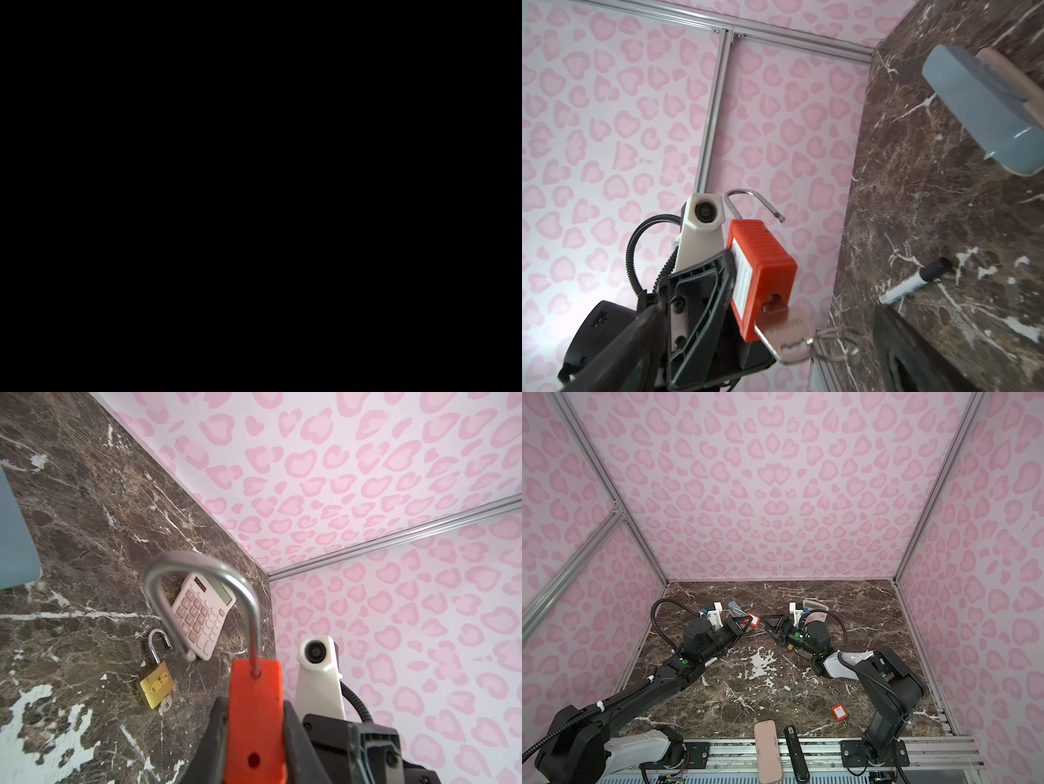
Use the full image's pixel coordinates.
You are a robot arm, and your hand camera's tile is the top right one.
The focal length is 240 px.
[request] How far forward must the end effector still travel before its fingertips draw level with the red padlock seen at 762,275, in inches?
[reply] 0.6
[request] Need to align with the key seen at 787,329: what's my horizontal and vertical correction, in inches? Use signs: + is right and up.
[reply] (0.4, -0.4)
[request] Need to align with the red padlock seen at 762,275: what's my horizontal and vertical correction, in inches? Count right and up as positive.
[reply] (0.0, 0.2)
